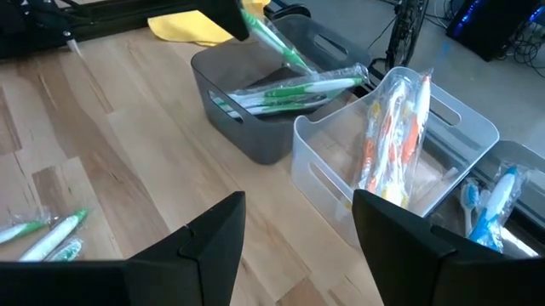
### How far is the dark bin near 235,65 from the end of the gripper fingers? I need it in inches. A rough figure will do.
13 in

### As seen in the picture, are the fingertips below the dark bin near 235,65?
yes

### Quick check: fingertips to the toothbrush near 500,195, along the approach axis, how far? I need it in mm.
145 mm

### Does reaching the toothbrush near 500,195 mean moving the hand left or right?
right

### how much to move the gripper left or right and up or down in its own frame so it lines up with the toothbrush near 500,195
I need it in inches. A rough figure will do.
right by 8 in, down by 3 in

